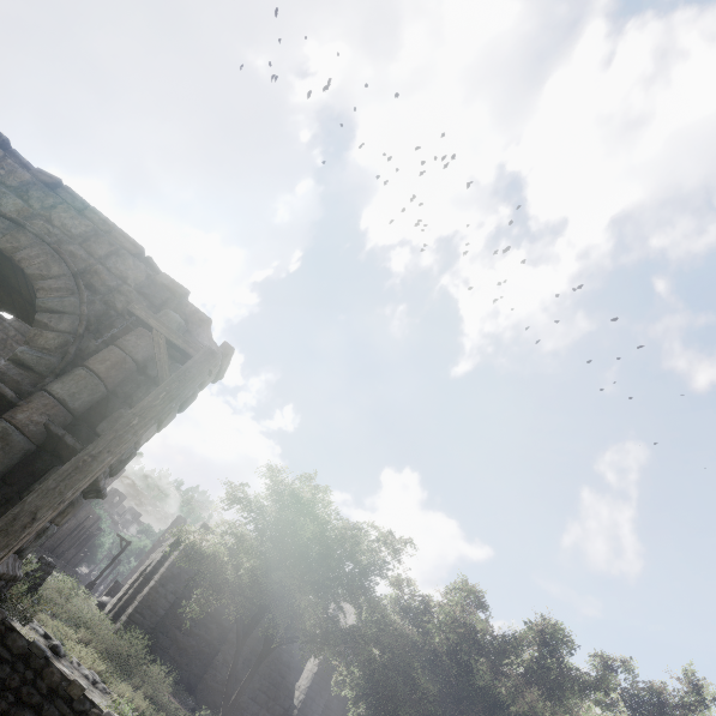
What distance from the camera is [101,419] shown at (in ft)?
21.6

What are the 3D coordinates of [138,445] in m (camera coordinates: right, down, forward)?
(-4.71, 1.89, 8.26)

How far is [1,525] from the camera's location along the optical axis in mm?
3935

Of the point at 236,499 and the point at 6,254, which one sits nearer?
the point at 6,254

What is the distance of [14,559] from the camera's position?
262 inches

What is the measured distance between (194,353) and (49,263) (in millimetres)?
4125

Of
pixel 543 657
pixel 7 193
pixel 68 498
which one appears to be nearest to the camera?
pixel 68 498

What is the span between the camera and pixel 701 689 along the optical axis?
663 inches

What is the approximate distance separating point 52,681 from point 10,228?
24.8ft

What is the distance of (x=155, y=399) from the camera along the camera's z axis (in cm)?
519

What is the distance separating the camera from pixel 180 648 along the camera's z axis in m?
18.5

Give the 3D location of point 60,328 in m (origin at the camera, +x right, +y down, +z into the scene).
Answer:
(-5.33, -0.53, 6.93)

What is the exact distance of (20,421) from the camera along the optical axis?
18.9ft

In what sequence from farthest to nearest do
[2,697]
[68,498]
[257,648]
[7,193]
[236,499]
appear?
[257,648] > [236,499] > [7,193] > [2,697] > [68,498]

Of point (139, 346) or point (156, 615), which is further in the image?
point (156, 615)

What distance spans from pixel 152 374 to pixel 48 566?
8969 mm

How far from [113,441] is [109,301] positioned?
4.05 m

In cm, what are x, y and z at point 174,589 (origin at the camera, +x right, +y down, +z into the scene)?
(-915, 1155, 1913)

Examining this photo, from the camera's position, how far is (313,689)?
20685 millimetres

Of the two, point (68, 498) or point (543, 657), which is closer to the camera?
point (68, 498)

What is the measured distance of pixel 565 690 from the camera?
36.8 feet

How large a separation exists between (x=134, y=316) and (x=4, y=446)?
260 cm

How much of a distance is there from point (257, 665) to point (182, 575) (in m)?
8.04
